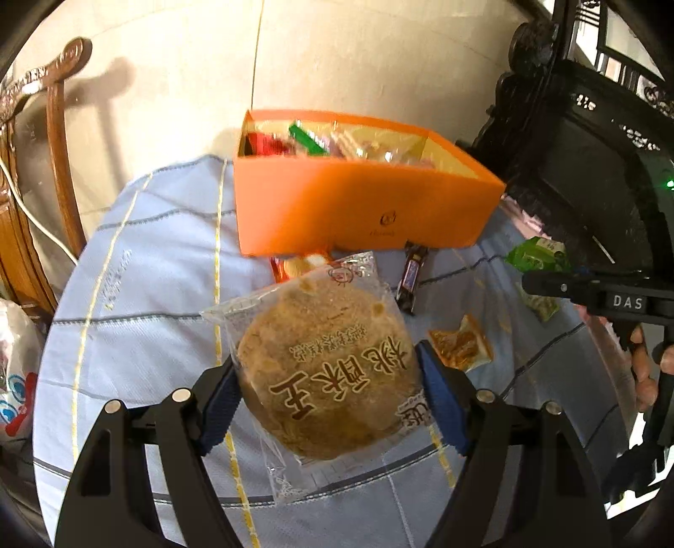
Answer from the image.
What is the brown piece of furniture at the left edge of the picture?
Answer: A carved wooden chair
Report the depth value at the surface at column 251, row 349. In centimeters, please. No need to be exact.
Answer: About 9 cm.
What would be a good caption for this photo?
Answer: A gripper holds a large wrapped cookie over a blue cloth-covered table with an open orange box of snacks.
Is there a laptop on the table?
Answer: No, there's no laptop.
